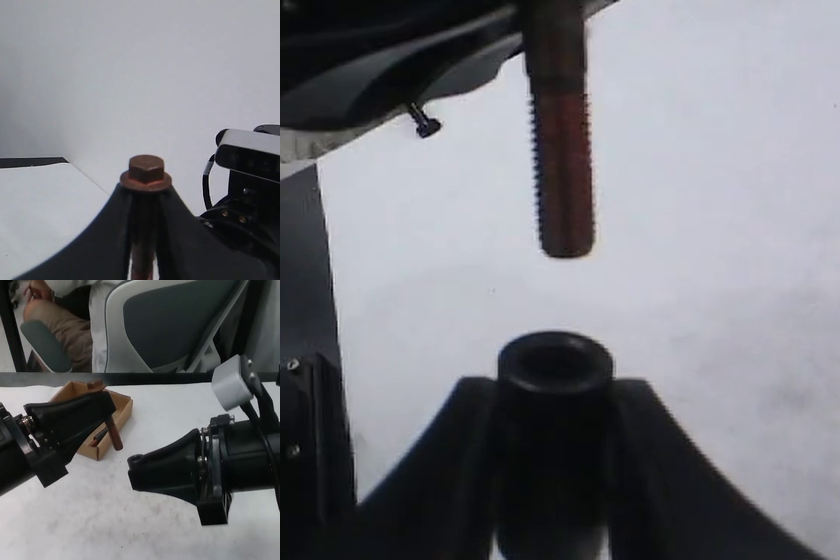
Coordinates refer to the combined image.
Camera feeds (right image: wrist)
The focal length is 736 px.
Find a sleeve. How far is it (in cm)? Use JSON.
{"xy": [554, 466], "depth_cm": 10.6}
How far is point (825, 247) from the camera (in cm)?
42.1
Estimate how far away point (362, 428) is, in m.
0.450
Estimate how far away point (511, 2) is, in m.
0.104
